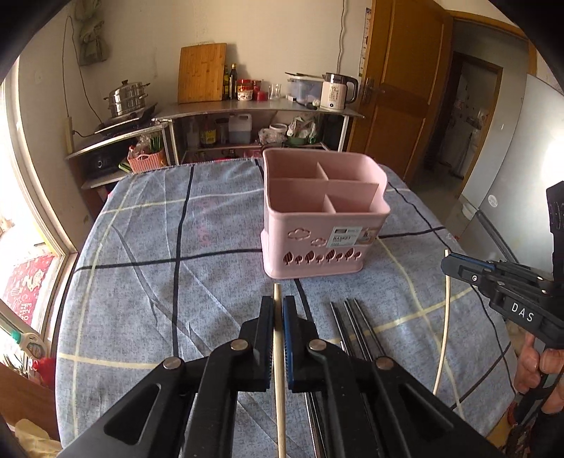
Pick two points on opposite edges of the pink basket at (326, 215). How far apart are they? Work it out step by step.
Physical size ≈ 17.3 cm
Edge pixels: (323, 276), (327, 150)
Size in the image = sqrt((327 - 323)^2 + (276 - 150)^2) = 126 px
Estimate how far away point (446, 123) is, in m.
2.032
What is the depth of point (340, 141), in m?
1.236
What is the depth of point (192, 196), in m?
0.404
